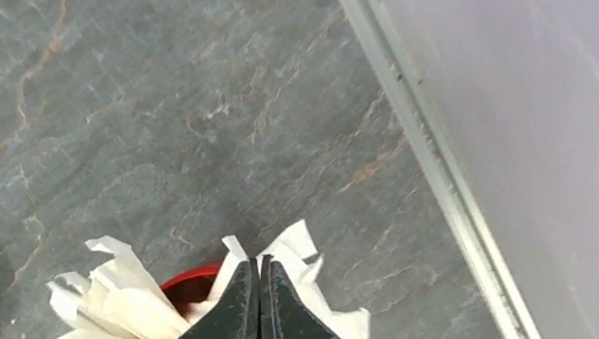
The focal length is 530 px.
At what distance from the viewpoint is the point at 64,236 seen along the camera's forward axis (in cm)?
40.7

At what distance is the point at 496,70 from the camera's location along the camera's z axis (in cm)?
37.3

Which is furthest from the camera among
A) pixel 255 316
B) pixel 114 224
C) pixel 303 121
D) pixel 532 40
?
pixel 303 121

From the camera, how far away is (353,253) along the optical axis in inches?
16.82

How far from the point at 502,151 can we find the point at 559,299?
0.417ft

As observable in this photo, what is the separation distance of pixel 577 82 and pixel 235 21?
0.852ft

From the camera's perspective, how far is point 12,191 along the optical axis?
40.8cm

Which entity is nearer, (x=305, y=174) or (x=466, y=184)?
(x=305, y=174)

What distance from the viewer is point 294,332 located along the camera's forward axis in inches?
3.62

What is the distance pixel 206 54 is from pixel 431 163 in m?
0.21

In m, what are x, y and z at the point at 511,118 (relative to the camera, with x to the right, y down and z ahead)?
(0.147, -0.035, 0.382)

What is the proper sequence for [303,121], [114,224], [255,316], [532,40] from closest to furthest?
[255,316] < [532,40] < [114,224] < [303,121]

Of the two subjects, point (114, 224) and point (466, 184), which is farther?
point (466, 184)

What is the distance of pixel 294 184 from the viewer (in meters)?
0.43

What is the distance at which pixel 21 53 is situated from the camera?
0.42 m

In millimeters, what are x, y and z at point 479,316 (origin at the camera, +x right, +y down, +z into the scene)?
(146, 120, 430)

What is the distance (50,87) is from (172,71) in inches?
3.89

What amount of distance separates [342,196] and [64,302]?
272 millimetres

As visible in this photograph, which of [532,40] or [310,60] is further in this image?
[310,60]

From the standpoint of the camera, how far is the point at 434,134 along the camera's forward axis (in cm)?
45.8

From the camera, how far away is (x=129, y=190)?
1.369 feet

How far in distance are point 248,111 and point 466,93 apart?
172 millimetres

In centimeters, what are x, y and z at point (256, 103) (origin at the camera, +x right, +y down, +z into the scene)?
(-3.6, -5.3, 43.7)
